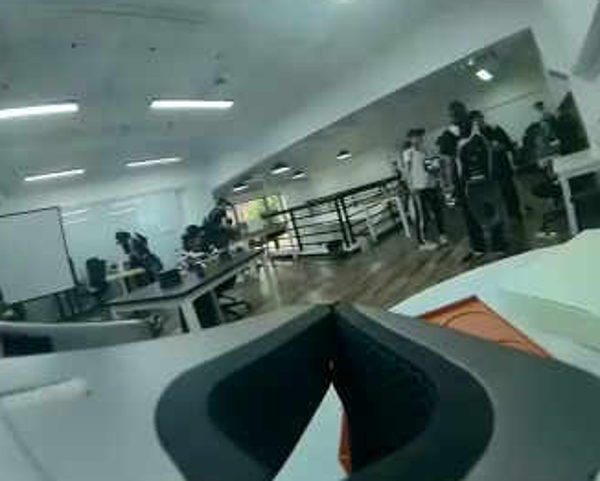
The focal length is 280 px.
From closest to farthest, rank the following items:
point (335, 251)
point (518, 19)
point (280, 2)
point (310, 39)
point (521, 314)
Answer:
1. point (521, 314)
2. point (518, 19)
3. point (280, 2)
4. point (310, 39)
5. point (335, 251)

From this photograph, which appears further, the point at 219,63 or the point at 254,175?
the point at 254,175

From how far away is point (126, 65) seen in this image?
3069 millimetres

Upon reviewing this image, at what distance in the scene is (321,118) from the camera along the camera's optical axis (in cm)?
415.2

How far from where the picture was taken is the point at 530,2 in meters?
1.545

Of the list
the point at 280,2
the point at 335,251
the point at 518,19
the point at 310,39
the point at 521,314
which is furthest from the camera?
the point at 335,251

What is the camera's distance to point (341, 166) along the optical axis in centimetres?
560.6

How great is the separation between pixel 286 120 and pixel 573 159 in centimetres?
435.0

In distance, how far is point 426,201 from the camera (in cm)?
315.5

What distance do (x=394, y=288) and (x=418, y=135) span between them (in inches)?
74.12

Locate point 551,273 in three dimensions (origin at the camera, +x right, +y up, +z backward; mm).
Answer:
(459, -88, -408)

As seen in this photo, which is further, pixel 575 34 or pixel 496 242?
pixel 496 242

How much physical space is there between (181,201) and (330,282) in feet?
12.398

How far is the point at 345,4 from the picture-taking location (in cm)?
249.1

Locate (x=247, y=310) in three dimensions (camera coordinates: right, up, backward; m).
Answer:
(-0.619, -0.831, -3.368)

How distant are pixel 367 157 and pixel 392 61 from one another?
8.383 feet

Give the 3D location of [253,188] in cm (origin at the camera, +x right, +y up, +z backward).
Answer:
(-94.6, 99.9, -548.2)

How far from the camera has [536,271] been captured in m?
0.442

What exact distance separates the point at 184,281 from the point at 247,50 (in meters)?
3.183

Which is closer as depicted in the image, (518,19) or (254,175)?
(518,19)

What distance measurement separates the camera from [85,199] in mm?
5251

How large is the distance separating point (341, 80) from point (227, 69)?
177.2cm

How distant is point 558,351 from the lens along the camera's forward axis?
32.9cm
